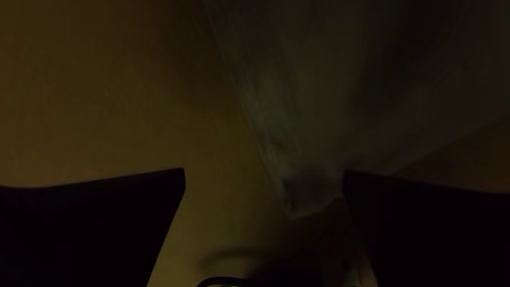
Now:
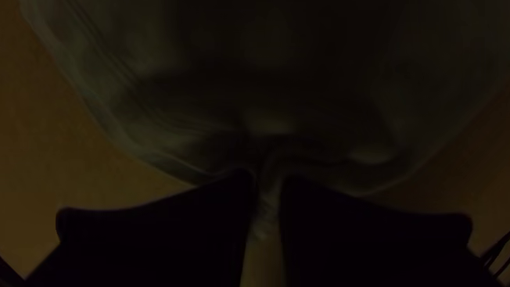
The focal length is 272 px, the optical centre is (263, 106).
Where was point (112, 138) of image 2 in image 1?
[219, 49]
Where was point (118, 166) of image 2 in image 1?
[206, 77]
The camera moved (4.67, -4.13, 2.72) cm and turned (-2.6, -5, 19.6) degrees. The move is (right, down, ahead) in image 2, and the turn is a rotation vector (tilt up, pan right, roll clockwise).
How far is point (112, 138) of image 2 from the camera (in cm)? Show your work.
In image 1: (219, 49)
Lens distortion: too large to triangulate
Estimated depth ≈ 10.6 cm
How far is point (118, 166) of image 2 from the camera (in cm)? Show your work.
In image 1: (206, 77)
Lens distortion: too large to triangulate
Estimated depth ≈ 11.3 cm
